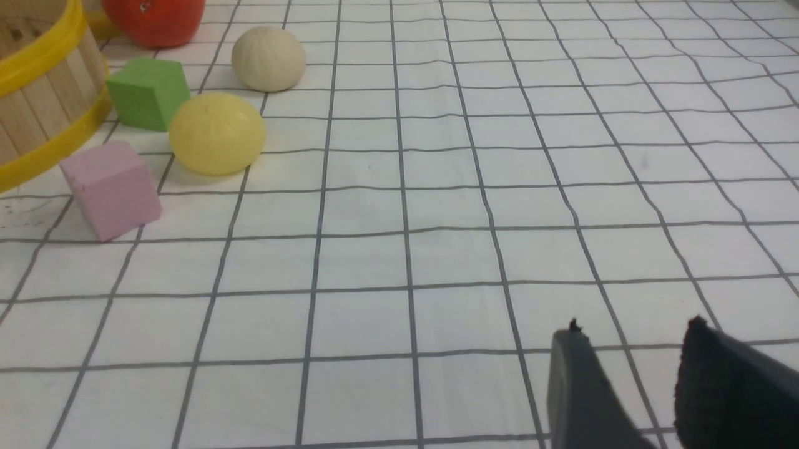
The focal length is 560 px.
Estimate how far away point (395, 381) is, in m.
0.243
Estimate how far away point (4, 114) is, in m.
0.316
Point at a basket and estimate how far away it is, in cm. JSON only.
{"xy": [53, 69], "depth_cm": 33.9}
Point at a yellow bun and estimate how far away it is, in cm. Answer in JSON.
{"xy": [217, 128], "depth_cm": 32.5}
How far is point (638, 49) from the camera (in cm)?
47.3
